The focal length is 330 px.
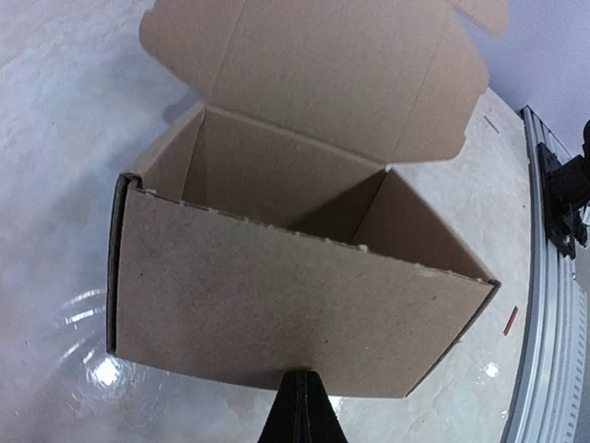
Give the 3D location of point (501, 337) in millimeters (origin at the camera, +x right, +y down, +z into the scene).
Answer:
(169, 95, 220)

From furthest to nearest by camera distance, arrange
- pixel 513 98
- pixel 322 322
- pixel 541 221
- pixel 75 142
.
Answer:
pixel 513 98 > pixel 541 221 > pixel 75 142 > pixel 322 322

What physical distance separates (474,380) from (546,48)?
54.0 centimetres

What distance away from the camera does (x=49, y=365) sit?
11.4cm

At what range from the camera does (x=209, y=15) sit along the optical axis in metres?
0.114

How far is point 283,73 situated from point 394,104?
52 mm

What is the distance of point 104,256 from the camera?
14.7cm

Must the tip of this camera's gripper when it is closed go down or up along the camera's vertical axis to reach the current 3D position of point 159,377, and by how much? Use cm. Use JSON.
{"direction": "down", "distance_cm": 2.3}

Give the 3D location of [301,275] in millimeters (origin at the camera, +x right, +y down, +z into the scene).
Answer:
(1, 12, 75)

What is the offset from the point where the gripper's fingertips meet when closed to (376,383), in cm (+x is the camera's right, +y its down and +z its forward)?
(2.5, 0.2, 0.1)

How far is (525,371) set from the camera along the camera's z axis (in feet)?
0.709

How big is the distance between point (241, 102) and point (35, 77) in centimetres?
17.7

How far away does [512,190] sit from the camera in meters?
0.316

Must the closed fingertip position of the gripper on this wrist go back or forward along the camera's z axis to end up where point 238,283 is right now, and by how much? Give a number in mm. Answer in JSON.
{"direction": "back", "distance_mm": 20}

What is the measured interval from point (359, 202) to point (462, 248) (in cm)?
7.4

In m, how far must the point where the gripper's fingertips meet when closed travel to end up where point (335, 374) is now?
0.012

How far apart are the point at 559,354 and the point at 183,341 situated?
0.357m

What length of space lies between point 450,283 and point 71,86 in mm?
248

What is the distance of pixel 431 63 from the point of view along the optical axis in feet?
0.418

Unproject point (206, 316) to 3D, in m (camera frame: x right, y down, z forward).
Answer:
(-0.023, 0.024, 0.078)

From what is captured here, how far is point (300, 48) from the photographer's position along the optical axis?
4.89 inches

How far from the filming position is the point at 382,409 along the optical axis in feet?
0.539

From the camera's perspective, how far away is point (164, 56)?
4.80 inches

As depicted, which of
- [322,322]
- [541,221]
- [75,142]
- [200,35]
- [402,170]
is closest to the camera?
[322,322]

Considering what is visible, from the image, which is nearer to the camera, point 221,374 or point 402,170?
point 221,374

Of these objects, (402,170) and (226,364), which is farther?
(402,170)
